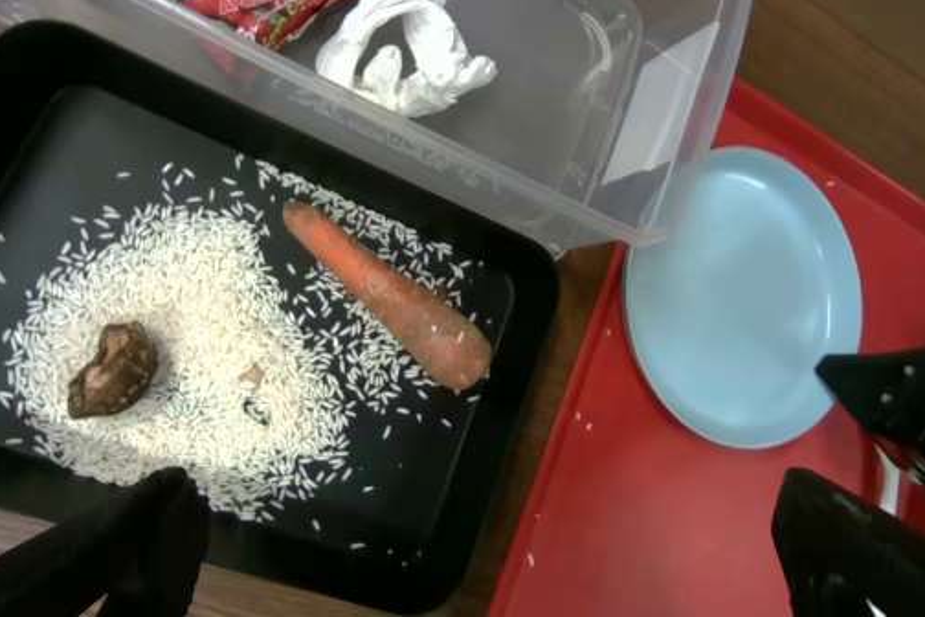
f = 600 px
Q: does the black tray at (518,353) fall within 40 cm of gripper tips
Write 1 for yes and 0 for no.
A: 1
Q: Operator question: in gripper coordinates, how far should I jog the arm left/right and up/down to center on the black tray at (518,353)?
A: right 1.5 cm, down 10.0 cm
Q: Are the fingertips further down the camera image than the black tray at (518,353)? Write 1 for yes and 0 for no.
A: 1
